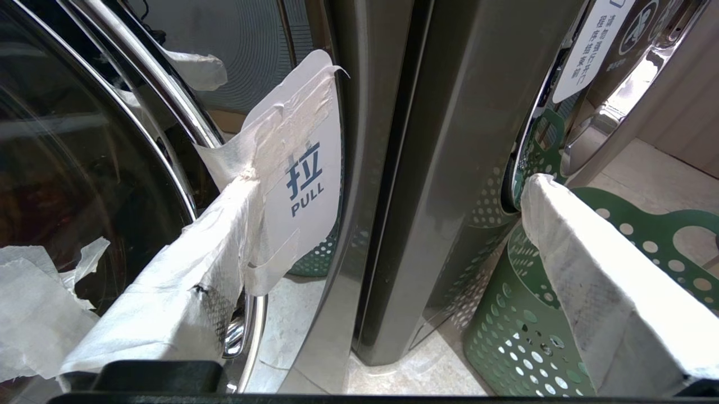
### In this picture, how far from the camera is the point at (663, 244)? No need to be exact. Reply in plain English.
The distance between the lens and the point at (663, 244) is 51 centimeters.

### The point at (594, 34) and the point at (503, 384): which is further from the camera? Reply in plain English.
Between the point at (594, 34) and the point at (503, 384), the greater distance from the camera belongs to the point at (503, 384).

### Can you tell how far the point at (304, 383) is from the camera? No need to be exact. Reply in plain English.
As far as I can tell, the point at (304, 383) is 42 centimeters from the camera.

